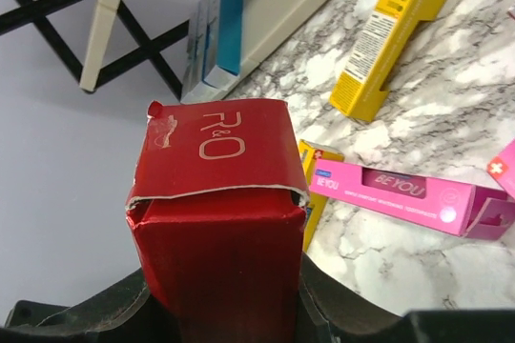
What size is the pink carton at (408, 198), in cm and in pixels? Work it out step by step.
True span: about 16.5 cm
Edge pixels: (311, 179), (514, 220)
Span in the image = sqrt((514 - 311)^2 + (220 - 179)^2) = 207 px
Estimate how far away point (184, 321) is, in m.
0.089
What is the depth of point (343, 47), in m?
0.398
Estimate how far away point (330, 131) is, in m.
0.401
